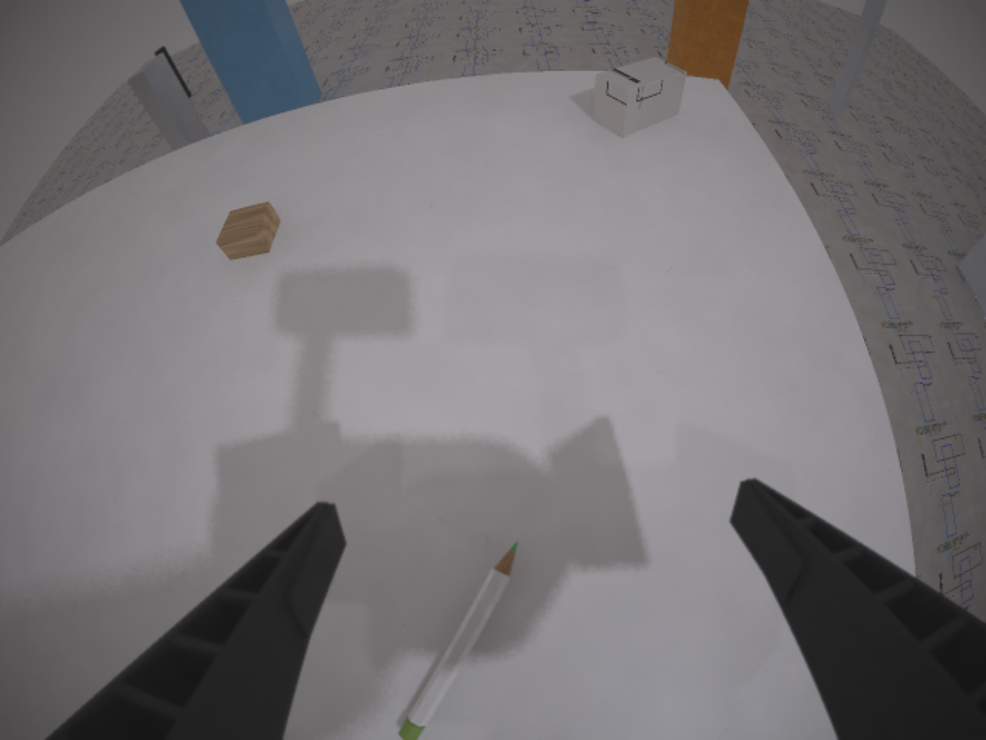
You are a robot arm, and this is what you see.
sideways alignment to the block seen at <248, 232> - 17.4 cm left
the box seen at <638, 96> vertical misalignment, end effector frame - 16.6 cm up
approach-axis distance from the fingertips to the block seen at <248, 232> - 17.6 cm
